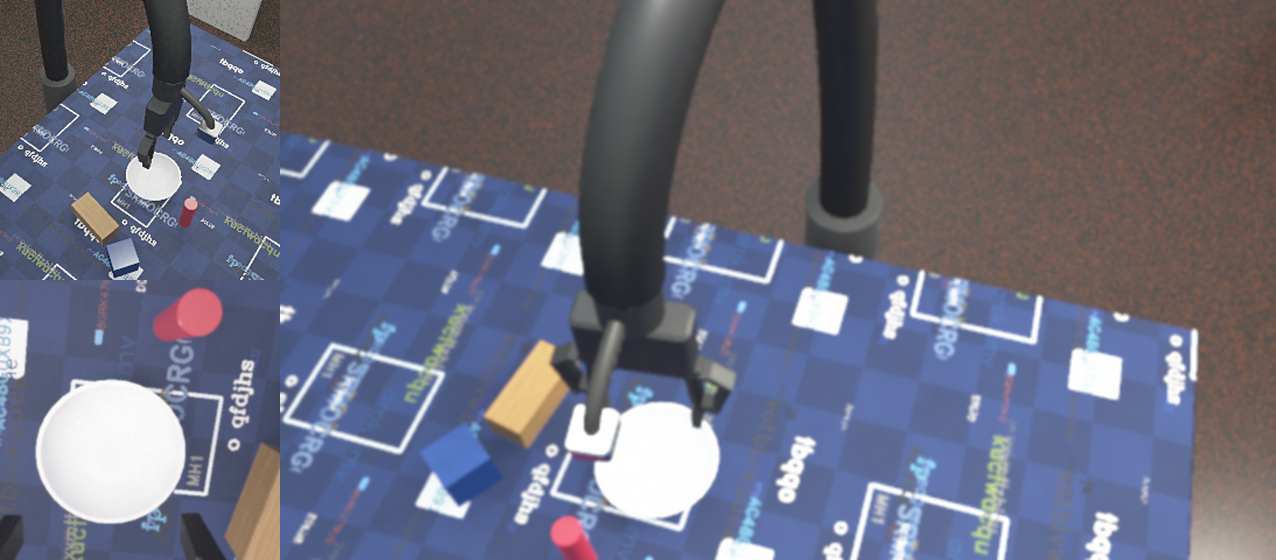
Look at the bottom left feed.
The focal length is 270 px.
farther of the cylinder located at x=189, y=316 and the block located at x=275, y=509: The block.
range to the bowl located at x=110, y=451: 244 mm.
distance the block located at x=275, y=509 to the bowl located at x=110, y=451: 141 mm.
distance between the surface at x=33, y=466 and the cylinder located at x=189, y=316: 186 mm.
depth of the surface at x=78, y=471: 242 mm.
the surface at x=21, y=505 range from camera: 252 mm.
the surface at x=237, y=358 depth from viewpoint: 239 mm.
